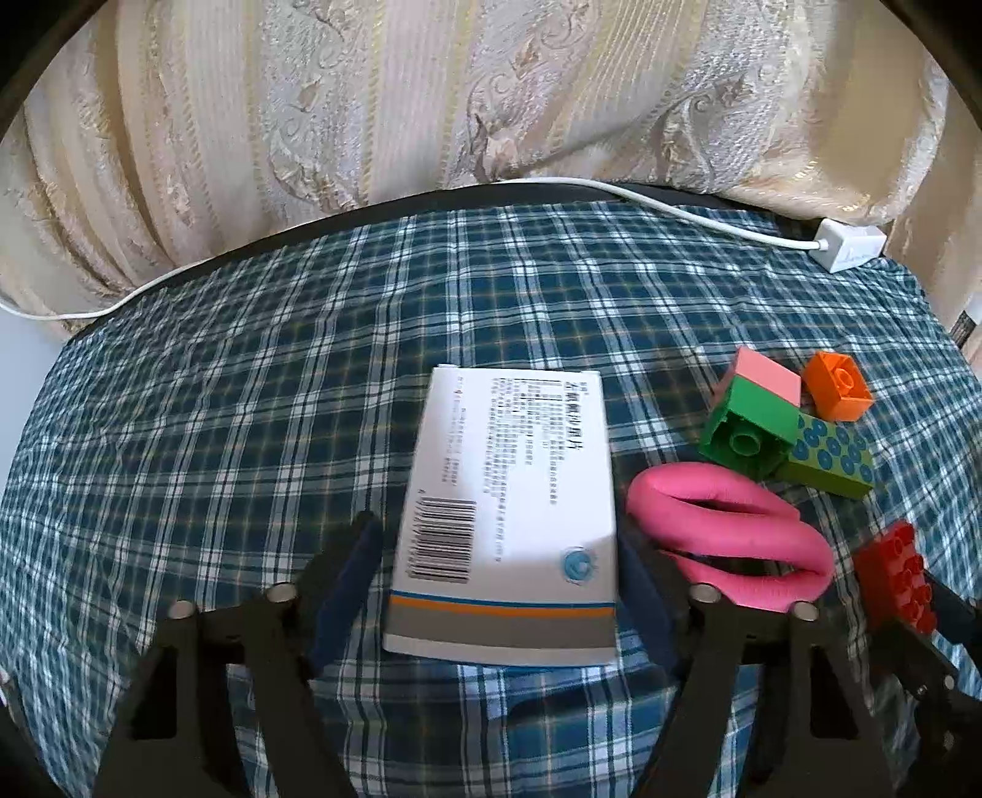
The flat white cardboard medicine box: how wide in m? Format: JSON
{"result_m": 0.064}
Please give distance of the flat white cardboard medicine box at pixel (506, 521) from the blue plaid tablecloth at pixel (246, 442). Answer in m. Format: JSON
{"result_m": 0.132}
